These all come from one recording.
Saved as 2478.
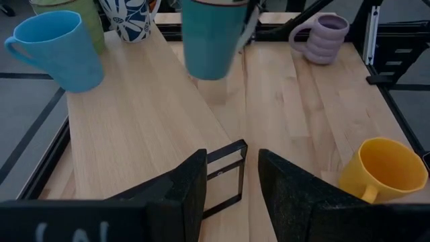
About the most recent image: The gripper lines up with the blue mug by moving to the left.
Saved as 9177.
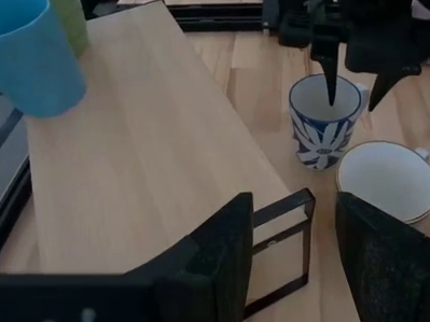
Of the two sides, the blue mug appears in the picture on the left.
